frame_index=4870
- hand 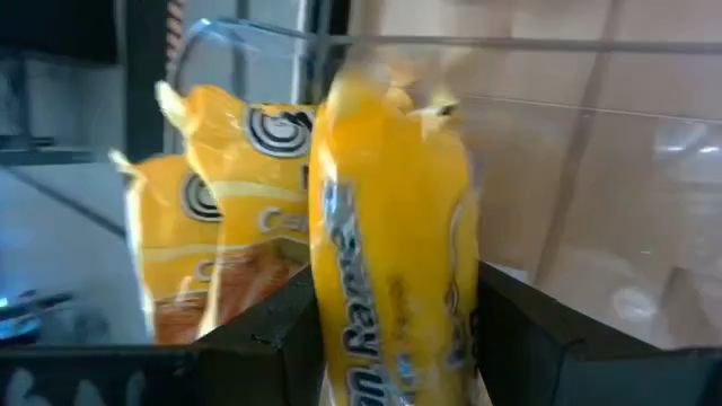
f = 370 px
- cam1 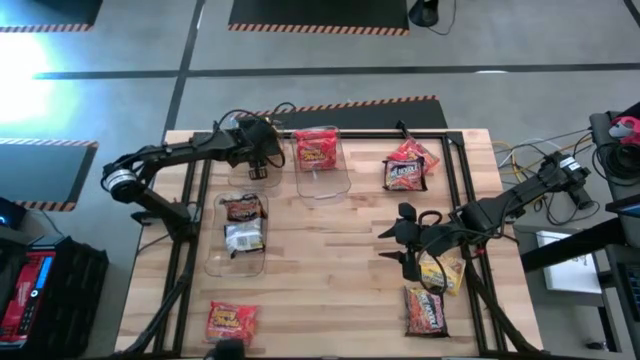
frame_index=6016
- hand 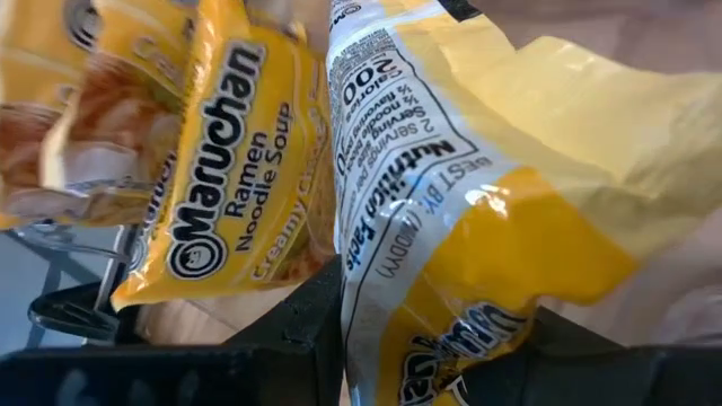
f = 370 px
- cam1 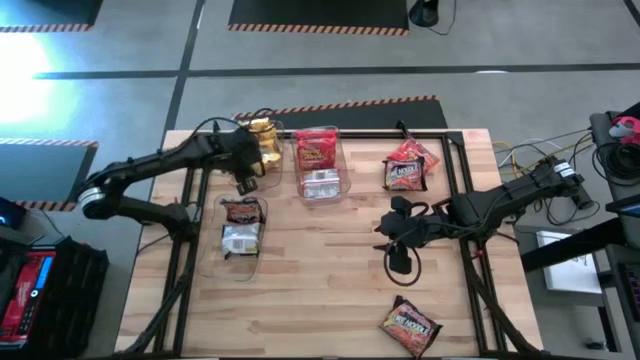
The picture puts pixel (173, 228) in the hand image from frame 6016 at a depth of 6 inches.
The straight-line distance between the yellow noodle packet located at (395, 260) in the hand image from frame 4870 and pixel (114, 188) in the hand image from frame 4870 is 103 inches.
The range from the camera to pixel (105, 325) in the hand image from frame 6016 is 10 inches.
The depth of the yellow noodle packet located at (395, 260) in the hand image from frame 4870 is 3 inches.
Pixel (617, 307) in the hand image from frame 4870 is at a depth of 6 inches.
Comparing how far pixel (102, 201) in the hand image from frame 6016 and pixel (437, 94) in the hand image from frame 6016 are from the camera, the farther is pixel (102, 201) in the hand image from frame 6016.
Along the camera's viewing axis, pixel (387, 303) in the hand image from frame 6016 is 3 inches out.
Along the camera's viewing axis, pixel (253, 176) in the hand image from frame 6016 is 6 inches out.
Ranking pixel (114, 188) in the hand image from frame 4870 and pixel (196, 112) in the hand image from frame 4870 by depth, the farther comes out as pixel (114, 188) in the hand image from frame 4870.
